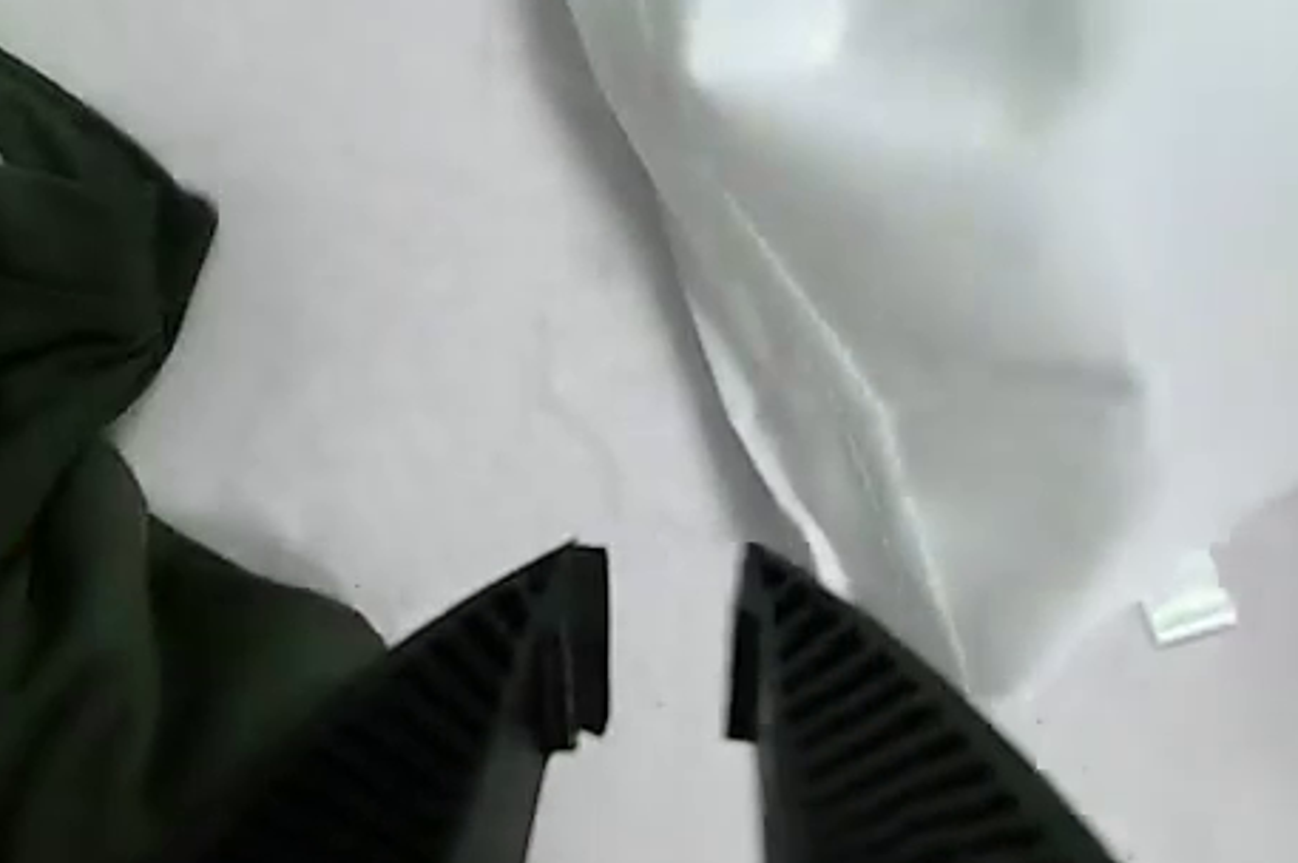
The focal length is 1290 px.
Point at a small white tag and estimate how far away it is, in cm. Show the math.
Location: (1194, 606)
Edges: (1145, 621), (1222, 585)
Size in the image = √((1222 - 1145)² + (621 - 585)²) = 85 px
True size ≈ 1.4 cm
Distance from the camera = focal length × true size / size in the image = 1290 × 1.4 / 85 = 21.2 cm
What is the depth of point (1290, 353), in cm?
21.0
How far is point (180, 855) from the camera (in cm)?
8.8
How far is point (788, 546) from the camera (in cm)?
22.3
